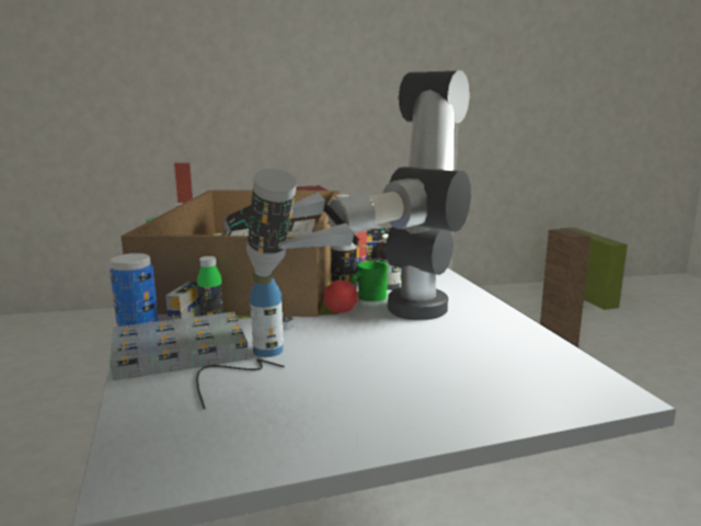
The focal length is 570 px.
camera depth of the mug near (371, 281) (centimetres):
125.7
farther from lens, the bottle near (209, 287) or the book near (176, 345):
bottle
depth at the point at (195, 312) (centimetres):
116.0
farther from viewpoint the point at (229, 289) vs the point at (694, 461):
point at (694, 461)
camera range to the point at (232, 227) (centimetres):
149.4
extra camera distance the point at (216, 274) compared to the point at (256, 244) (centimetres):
36.5
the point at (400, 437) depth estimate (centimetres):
76.4
